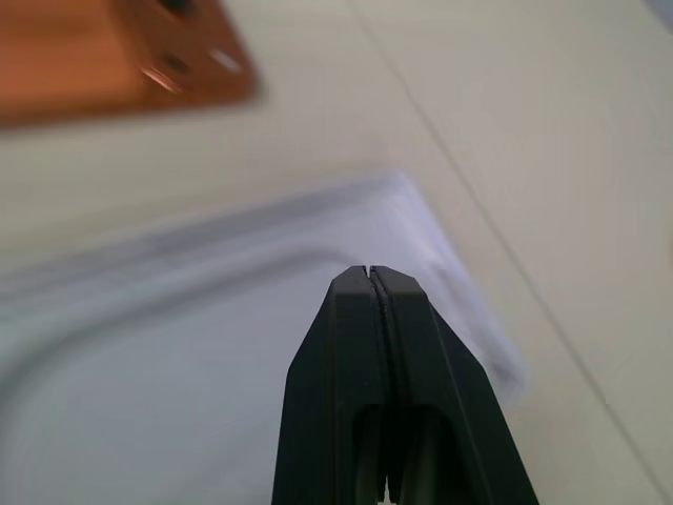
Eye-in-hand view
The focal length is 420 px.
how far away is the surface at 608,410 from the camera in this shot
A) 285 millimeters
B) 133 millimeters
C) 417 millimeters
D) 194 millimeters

D) 194 millimeters

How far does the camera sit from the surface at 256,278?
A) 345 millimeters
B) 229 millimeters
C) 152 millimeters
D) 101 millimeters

C) 152 millimeters

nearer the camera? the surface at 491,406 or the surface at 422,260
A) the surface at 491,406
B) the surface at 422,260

A) the surface at 491,406

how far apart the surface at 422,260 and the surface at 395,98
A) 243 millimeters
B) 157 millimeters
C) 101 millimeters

C) 101 millimeters

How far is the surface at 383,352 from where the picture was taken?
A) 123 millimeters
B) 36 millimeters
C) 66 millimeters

C) 66 millimeters

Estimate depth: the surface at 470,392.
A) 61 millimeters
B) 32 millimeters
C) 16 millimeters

A) 61 millimeters

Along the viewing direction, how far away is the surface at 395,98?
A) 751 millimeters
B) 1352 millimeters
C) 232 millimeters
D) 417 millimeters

C) 232 millimeters

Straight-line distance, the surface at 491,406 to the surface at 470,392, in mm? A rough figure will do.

4 millimeters

